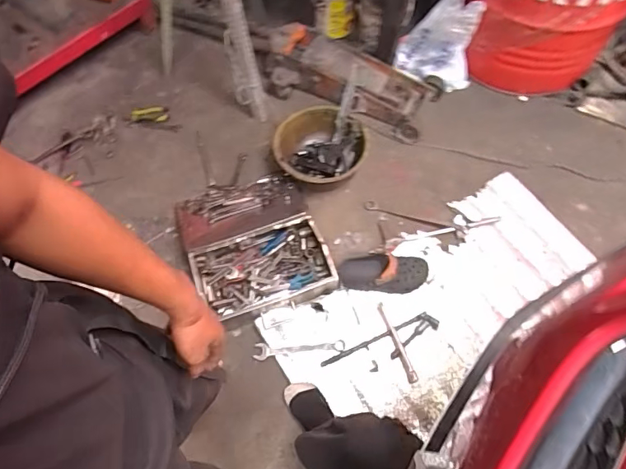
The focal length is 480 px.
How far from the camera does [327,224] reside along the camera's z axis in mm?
1635

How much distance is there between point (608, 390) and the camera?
41.8 cm

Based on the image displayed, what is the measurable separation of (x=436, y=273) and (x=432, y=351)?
0.255 meters

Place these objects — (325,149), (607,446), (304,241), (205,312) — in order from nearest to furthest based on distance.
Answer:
(607,446)
(205,312)
(304,241)
(325,149)

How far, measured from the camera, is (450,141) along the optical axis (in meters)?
1.777

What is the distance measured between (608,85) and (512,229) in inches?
30.50

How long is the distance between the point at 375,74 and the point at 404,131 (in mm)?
228

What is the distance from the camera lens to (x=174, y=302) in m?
0.532

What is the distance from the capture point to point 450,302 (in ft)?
4.829

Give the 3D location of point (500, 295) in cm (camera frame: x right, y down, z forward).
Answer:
(56.1, 18.5, 147.4)

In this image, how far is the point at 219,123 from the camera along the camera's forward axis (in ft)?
6.102

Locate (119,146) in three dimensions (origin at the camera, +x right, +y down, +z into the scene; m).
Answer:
(-0.728, -0.332, 1.776)

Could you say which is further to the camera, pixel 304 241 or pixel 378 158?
pixel 378 158

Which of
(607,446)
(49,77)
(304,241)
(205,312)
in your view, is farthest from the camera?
(49,77)

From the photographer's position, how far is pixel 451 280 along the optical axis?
1516 mm

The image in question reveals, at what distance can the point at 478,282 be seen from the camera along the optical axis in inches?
59.36

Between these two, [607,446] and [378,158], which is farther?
[378,158]

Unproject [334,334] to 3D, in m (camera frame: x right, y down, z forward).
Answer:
(0.061, 0.296, 1.425)

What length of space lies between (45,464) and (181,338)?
1.018 ft

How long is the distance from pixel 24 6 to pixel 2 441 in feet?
7.097

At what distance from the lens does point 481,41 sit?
1.814m

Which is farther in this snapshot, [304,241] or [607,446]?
[304,241]

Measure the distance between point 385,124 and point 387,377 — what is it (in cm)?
90.0
